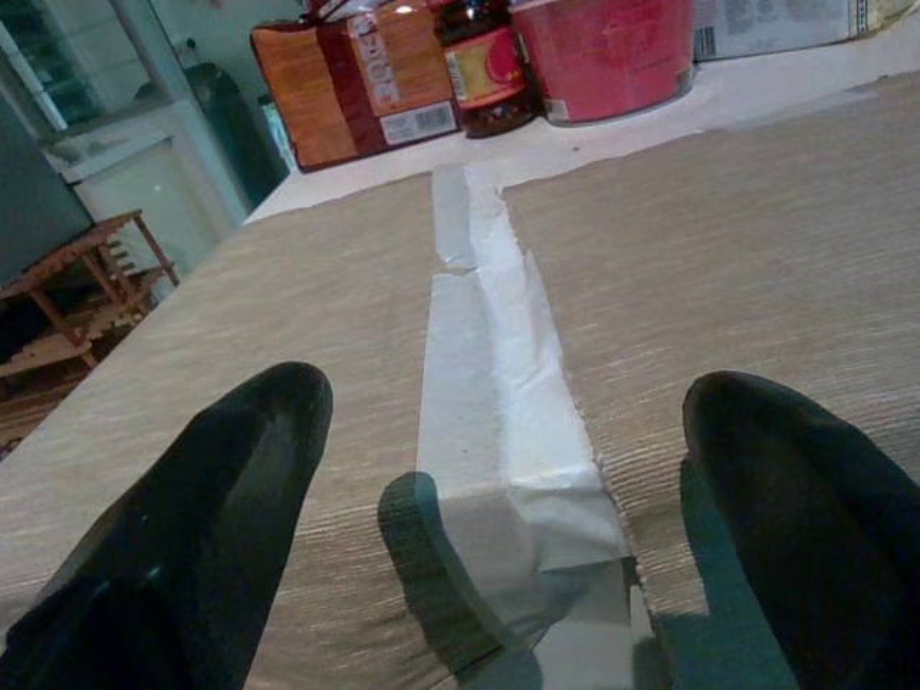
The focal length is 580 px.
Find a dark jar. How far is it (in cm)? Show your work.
Pixel: (493, 92)
Edges: (449, 71), (517, 52)
Size in the image = √((517 − 449)² + (71 − 52)²) = 71 px
Real size ≈ 5.3 cm
Distance from the camera = focal length × real size / size in the image = 580 × 5.3 / 71 = 43.3 cm
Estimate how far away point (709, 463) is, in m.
0.097
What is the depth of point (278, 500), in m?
0.081
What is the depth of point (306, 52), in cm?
48.2
